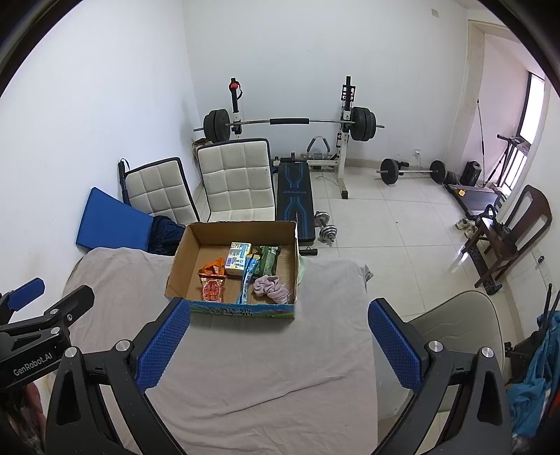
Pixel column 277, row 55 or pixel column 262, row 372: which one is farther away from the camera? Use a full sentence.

Out of pixel column 277, row 55 and pixel column 262, row 372, the one further from the camera is pixel column 277, row 55.

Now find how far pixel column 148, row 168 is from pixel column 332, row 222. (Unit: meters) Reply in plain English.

Straight-line distance, pixel column 332, row 222 to pixel column 148, row 168: 1.45 m.

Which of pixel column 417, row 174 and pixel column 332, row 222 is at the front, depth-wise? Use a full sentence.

In the depth comparison of pixel column 417, row 174 and pixel column 332, row 222, the closer one is pixel column 332, row 222.

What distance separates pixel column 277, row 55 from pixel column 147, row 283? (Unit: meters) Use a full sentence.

Measured in 3D, the distance from pixel column 277, row 55 to pixel column 147, row 283 is 2.00 m.

